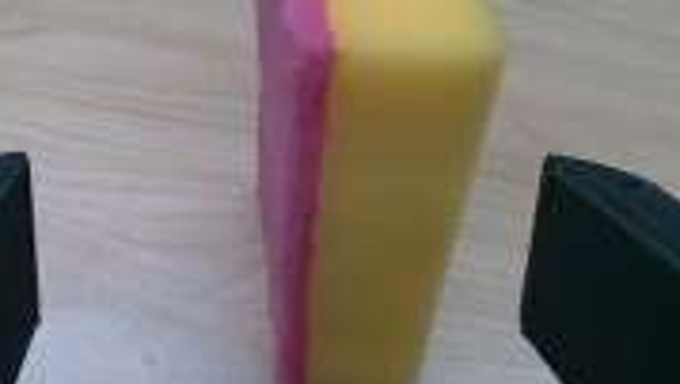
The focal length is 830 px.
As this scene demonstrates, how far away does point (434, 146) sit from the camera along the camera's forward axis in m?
0.13

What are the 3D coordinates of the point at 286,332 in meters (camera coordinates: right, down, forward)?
(-0.012, 0.029, 0.173)

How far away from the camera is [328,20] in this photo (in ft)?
0.38

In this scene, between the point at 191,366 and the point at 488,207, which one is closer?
the point at 191,366

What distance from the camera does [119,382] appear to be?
0.636 ft

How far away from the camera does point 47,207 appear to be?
0.739ft

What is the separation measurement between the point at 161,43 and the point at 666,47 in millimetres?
166

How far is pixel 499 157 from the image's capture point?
0.822 feet

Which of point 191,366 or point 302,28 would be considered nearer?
point 302,28

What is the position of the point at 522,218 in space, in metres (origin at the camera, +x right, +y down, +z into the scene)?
(0.049, 0.007, 0.237)

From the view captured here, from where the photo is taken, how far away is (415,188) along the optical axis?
13.6cm

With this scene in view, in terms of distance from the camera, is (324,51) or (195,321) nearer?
(324,51)

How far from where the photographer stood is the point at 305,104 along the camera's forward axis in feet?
0.40

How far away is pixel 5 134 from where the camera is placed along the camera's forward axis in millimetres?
241

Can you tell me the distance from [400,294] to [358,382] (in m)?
0.04

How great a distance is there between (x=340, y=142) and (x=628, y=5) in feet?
0.68

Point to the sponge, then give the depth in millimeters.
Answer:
[377, 85], 118 millimeters
